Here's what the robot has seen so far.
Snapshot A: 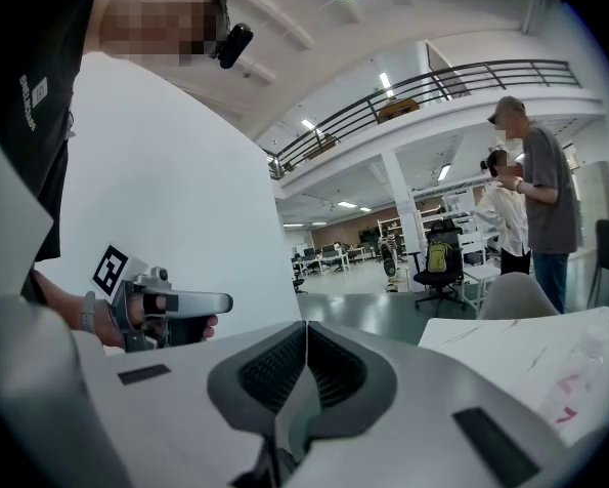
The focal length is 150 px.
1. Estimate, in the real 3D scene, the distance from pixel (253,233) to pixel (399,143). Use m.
2.46
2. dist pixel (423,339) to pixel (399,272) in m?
3.99
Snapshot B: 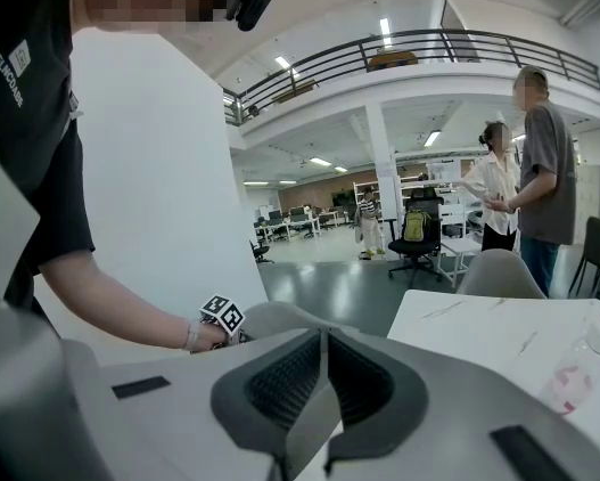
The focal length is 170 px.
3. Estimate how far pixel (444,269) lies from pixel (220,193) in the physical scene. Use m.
2.45
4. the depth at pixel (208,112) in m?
0.90
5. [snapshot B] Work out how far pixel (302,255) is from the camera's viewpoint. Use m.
3.75
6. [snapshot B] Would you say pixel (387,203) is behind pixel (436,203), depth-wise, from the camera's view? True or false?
true
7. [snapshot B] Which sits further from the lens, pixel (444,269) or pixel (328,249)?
pixel (328,249)
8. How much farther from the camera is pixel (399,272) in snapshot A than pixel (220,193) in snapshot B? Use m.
2.64
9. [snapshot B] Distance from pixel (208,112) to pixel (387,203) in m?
2.20
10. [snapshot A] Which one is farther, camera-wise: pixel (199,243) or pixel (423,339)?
pixel (199,243)
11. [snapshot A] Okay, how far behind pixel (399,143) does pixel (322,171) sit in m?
0.87
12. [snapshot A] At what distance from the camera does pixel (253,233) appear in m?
1.06
